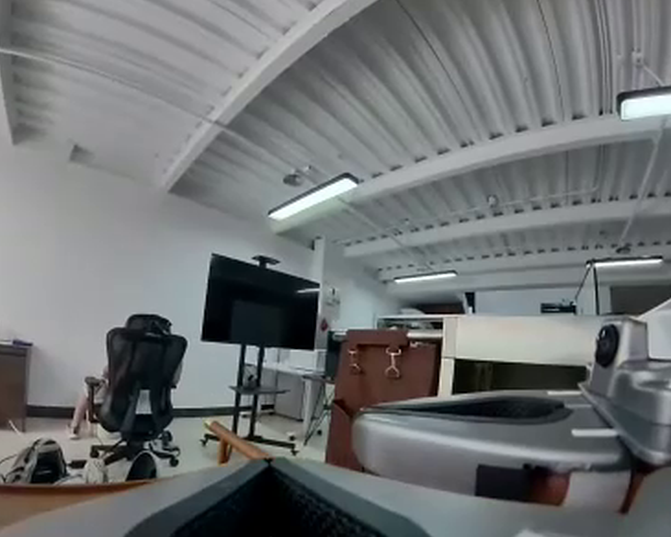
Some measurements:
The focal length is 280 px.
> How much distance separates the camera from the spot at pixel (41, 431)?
1.13 metres.
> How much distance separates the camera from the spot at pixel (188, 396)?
2.57 metres.
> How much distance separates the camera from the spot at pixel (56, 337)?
1.63 metres.
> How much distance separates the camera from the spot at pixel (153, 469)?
0.86 metres.
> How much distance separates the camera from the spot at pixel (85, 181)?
2.13 metres.
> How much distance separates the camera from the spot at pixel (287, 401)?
3.24 metres.
